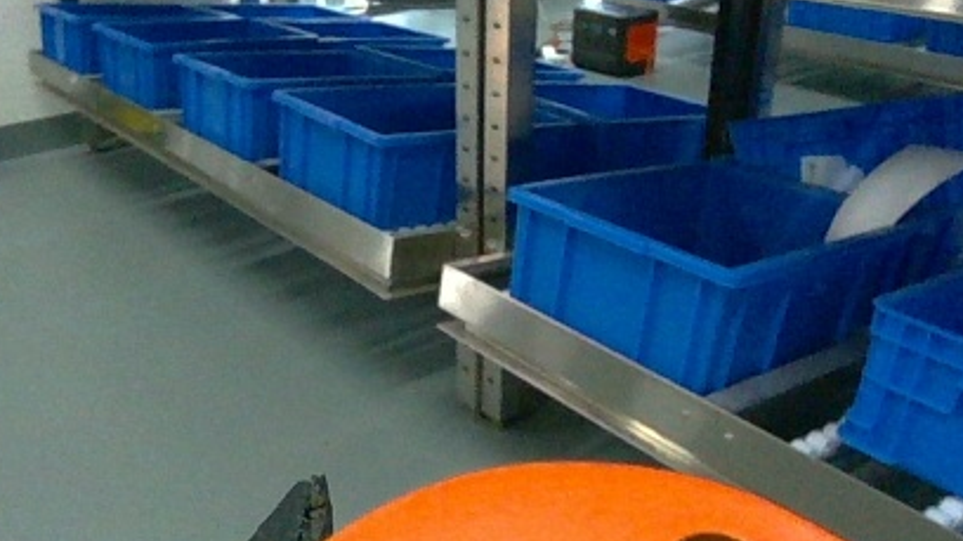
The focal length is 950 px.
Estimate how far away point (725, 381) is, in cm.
112.0
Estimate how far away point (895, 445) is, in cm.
101.1
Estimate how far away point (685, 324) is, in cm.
109.7
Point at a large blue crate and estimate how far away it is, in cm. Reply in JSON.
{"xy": [702, 270], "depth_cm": 105.4}
